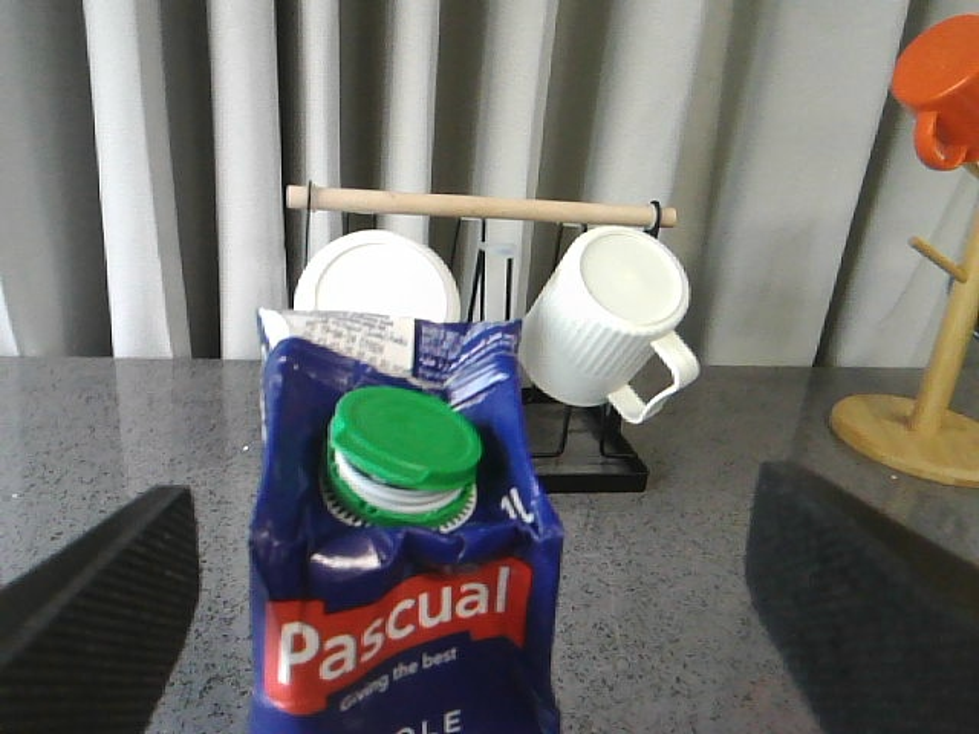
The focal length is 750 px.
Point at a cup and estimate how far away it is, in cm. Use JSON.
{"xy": [614, 302], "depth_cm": 41.7}
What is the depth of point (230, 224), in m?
0.58
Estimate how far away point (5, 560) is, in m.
0.38
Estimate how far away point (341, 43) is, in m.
0.56
